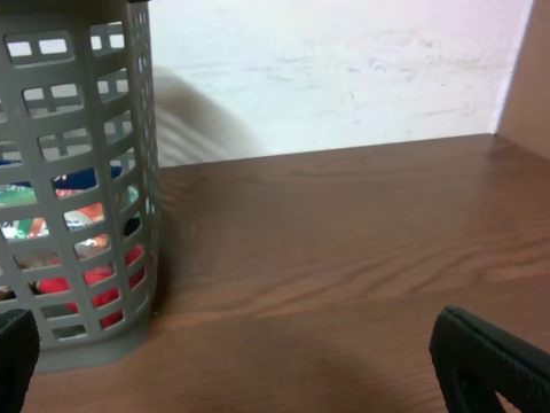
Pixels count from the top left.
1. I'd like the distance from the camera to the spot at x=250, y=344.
around 300 millimetres
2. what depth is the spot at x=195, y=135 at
around 595 millimetres
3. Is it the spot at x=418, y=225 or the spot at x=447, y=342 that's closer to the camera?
the spot at x=447, y=342
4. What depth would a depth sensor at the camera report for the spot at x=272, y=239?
around 428 millimetres
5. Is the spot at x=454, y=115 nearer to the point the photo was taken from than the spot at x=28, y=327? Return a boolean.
false
